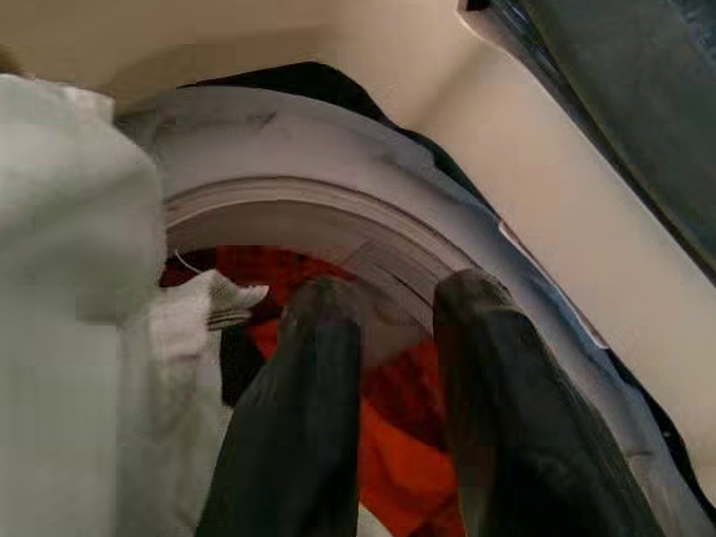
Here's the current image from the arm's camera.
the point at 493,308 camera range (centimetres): 7.9
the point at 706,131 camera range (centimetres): 22.4
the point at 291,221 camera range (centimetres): 34.3
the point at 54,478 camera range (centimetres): 7.3
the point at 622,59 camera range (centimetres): 22.7
